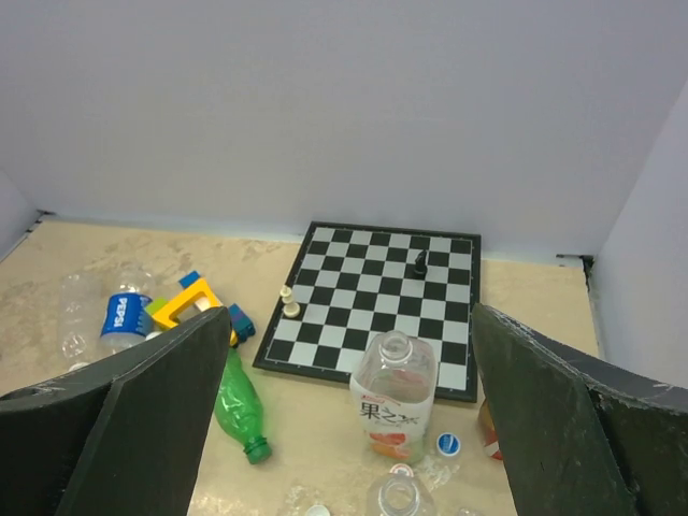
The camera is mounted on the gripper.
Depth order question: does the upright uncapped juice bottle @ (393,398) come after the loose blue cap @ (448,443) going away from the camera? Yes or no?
no
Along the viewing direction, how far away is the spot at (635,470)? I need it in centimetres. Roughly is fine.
6 cm or so.
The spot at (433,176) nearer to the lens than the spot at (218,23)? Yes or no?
no
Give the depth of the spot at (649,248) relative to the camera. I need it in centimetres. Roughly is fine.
54 cm, roughly.
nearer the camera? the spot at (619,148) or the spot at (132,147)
the spot at (619,148)
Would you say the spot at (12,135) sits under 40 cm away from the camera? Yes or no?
no
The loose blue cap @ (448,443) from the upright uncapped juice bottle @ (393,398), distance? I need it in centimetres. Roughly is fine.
About 17 cm, straight-line.
